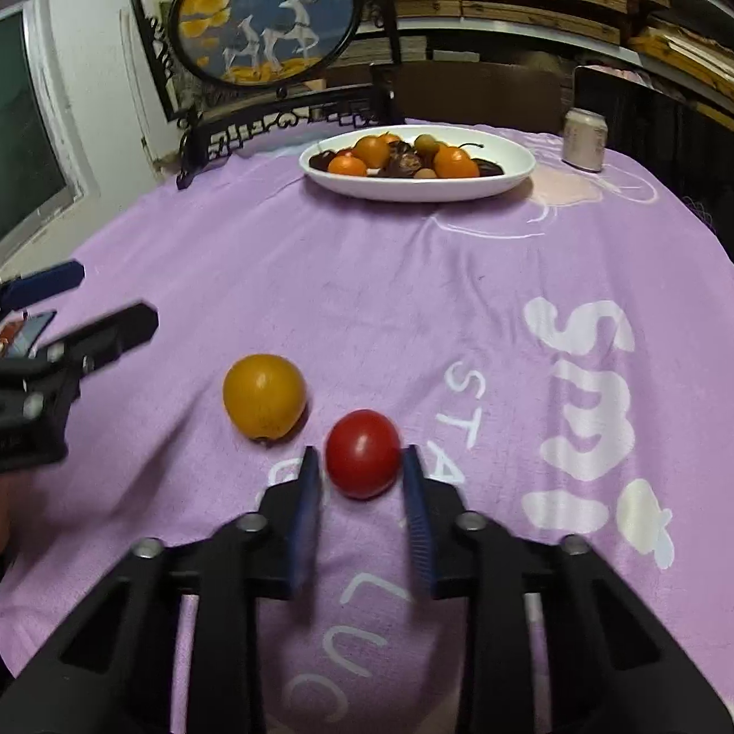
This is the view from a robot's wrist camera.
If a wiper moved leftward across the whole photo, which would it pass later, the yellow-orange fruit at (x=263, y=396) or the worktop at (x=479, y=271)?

the yellow-orange fruit

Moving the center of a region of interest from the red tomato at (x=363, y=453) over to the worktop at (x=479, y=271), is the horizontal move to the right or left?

right

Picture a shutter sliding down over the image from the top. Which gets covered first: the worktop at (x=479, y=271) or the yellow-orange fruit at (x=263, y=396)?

the worktop

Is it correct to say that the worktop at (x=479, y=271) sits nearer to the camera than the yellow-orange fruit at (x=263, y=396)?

no

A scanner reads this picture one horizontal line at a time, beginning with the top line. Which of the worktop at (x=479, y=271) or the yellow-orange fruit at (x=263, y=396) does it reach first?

the worktop

